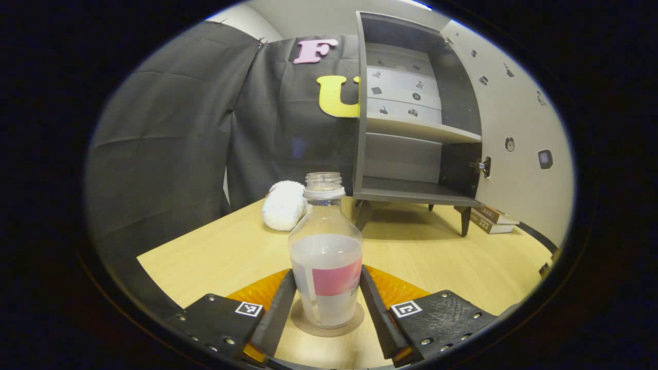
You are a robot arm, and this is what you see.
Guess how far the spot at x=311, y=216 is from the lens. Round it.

0.12 m.

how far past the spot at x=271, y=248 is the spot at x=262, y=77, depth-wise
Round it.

0.43 m.

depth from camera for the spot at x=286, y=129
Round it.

0.83 m.

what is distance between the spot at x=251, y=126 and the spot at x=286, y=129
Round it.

0.23 m.

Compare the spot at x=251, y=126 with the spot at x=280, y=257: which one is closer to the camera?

The spot at x=280, y=257.

